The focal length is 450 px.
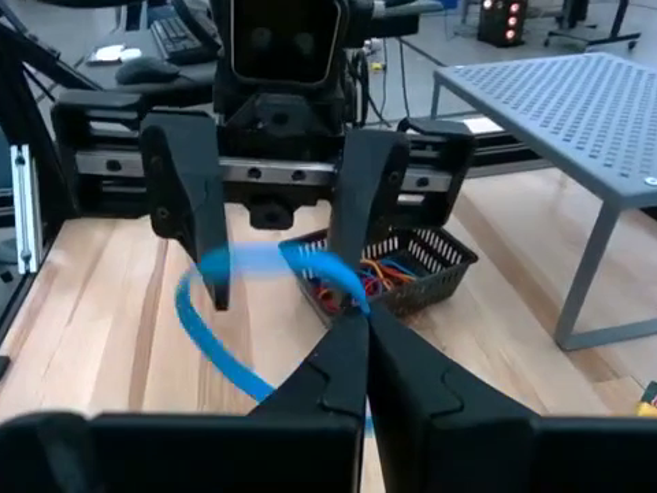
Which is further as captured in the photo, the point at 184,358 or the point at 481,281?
the point at 481,281

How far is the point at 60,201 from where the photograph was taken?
57.2 cm

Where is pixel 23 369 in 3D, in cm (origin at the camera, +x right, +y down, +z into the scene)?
(-27.1, 10.9, 38.6)

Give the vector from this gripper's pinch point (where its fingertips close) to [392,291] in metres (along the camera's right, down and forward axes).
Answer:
(0.045, 0.019, 0.271)

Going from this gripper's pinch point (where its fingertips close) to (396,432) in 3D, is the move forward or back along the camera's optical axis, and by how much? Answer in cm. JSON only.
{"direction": "back", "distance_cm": 3.4}

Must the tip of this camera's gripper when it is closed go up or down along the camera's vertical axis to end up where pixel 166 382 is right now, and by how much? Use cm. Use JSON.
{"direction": "down", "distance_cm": 9.6}

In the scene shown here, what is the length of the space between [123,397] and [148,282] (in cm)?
14.7

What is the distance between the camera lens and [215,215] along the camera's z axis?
0.158 metres

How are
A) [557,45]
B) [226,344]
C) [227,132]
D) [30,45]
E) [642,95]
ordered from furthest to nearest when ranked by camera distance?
1. [557,45]
2. [30,45]
3. [642,95]
4. [226,344]
5. [227,132]

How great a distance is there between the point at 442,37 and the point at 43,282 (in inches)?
175.81

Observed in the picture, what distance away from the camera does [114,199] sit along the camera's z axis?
0.208 meters

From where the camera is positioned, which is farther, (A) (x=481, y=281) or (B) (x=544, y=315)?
(A) (x=481, y=281)

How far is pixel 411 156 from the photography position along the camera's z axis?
0.217 meters

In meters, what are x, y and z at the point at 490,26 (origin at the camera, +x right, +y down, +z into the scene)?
(1.417, -1.921, 3.885)

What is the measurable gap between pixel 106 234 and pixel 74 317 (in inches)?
5.89

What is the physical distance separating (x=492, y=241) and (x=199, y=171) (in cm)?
42.0

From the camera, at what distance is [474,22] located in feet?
13.875

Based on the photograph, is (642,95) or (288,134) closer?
(288,134)

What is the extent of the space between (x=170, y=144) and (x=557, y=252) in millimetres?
454

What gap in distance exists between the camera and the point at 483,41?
13.149 feet

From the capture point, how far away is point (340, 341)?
8.3 centimetres

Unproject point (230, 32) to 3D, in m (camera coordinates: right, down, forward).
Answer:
(-0.040, -0.087, 0.179)

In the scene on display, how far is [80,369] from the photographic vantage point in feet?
1.260

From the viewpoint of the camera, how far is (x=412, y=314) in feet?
1.393

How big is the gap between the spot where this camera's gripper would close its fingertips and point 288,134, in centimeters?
11.4

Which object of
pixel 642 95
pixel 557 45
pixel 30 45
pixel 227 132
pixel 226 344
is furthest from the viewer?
pixel 557 45

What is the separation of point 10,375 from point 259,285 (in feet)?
0.769
